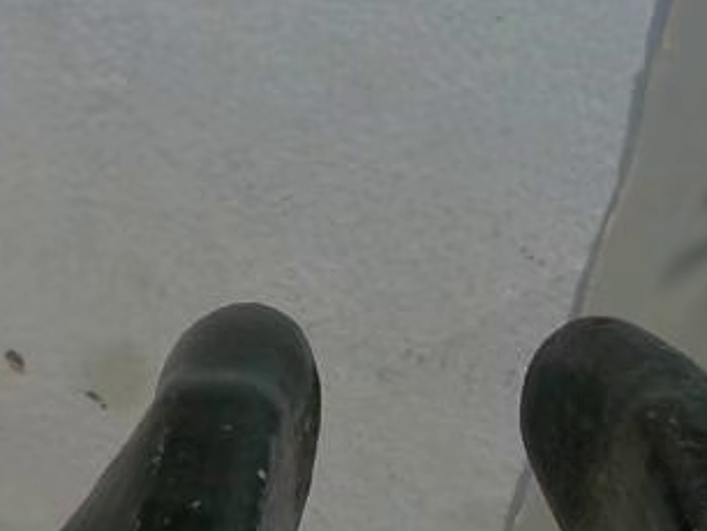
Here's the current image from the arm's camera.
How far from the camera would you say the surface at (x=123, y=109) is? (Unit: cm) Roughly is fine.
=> 32 cm
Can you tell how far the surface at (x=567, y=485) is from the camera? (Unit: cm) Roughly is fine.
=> 9 cm
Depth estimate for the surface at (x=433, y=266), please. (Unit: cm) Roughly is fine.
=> 29 cm
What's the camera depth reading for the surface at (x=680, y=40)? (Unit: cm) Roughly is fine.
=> 26 cm
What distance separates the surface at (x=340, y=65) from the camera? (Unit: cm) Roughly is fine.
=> 29 cm
